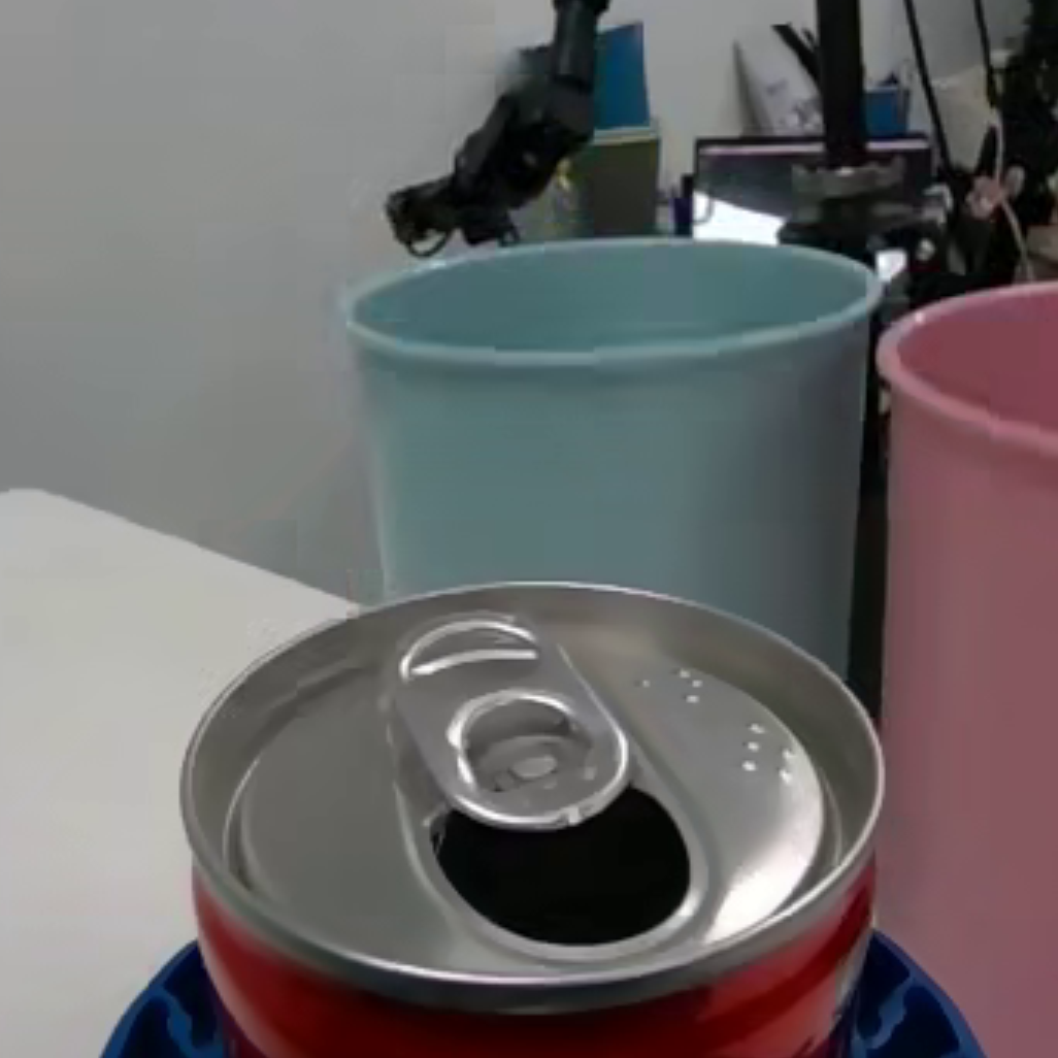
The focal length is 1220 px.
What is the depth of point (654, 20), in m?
2.231
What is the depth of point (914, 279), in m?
0.873
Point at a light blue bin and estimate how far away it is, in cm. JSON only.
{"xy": [722, 428], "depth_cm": 31.3}
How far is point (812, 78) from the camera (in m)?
2.514
